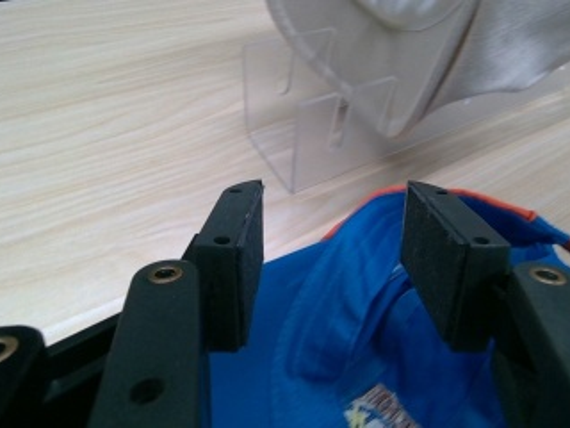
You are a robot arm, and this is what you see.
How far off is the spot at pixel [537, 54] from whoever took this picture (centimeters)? 14.9 centimetres.
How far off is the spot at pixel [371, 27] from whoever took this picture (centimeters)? 23.2 centimetres.
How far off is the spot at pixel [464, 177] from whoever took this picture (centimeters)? 26.4 centimetres.
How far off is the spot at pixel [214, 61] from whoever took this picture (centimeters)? 34.1 centimetres.
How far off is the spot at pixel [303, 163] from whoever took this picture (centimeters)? 22.8 centimetres.
